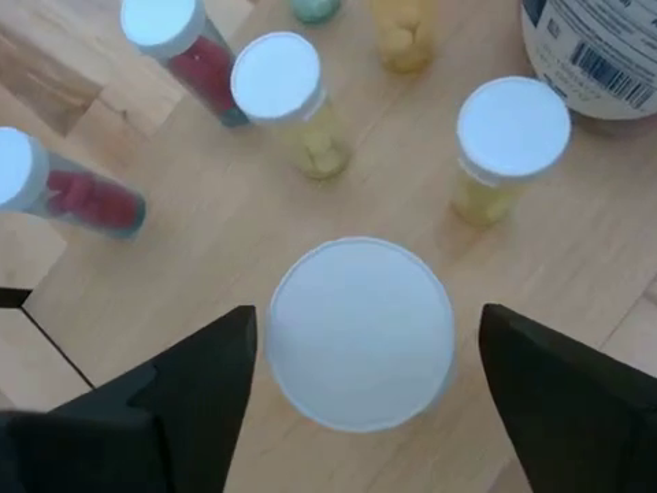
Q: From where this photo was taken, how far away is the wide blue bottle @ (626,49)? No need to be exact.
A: The depth is 13 cm.
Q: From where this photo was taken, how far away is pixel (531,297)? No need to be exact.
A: The depth is 16 cm.
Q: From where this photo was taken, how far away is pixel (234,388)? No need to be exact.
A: The depth is 9 cm.
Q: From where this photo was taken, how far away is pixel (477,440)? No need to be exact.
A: The depth is 16 cm.
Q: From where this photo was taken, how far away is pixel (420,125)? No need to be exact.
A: The depth is 18 cm.
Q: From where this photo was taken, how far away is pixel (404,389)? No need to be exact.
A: The depth is 10 cm.
